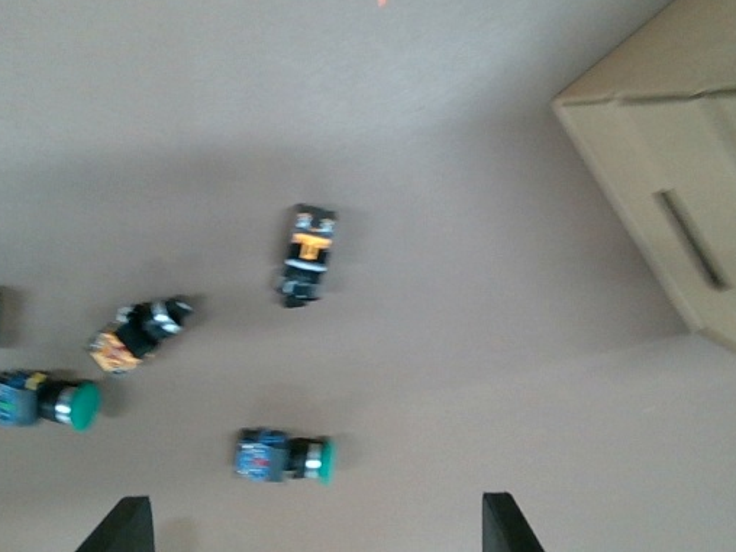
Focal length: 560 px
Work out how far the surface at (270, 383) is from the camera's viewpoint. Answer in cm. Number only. 46.4
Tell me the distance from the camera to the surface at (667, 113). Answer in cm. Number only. 30.2
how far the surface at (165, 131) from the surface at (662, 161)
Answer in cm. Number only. 33.1
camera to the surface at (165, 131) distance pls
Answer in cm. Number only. 40.5
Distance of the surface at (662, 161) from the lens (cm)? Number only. 34.1
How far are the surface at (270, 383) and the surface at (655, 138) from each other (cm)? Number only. 32.9
